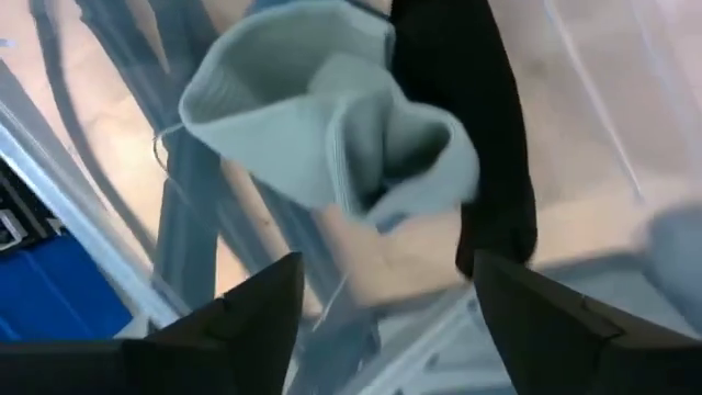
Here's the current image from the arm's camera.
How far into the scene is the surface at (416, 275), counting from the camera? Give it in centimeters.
29.3 cm.
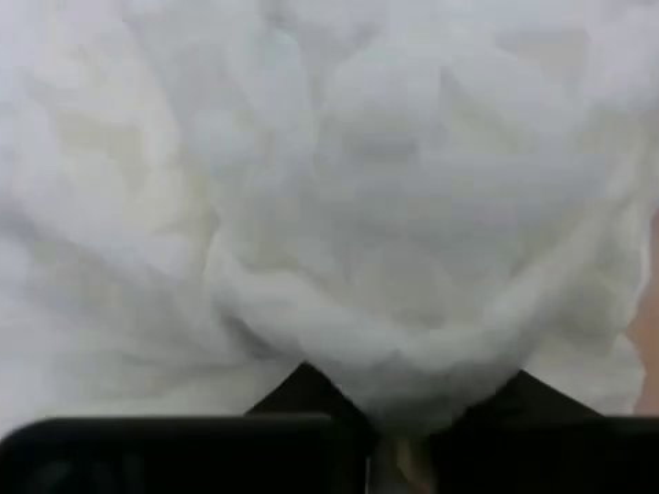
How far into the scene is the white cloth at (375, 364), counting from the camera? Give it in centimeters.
7.7 cm.
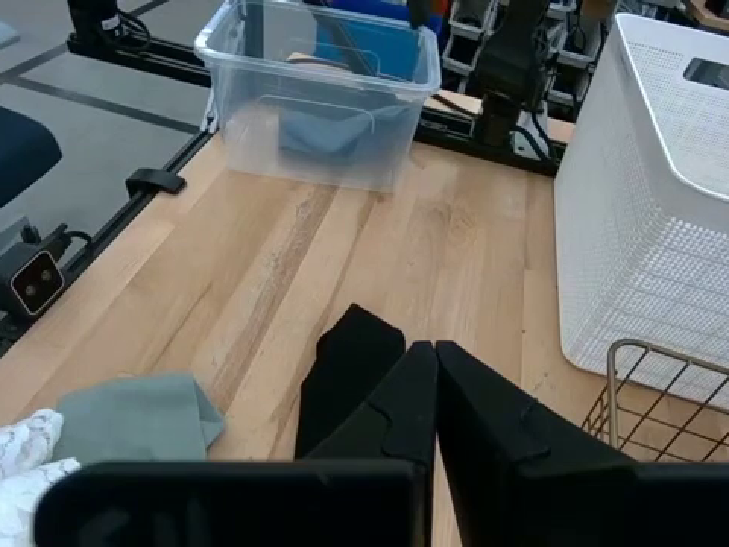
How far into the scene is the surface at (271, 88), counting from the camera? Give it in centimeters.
51.6 cm.
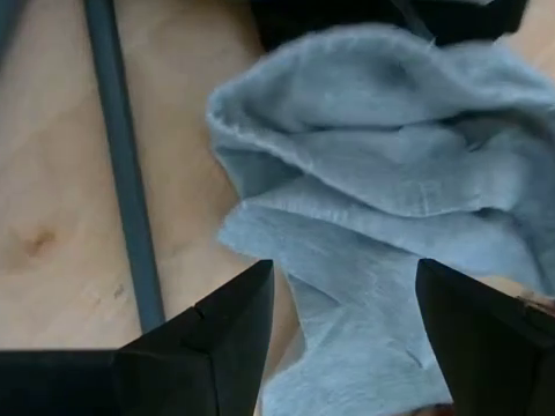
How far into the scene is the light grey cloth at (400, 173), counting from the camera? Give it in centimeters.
12.8 cm.
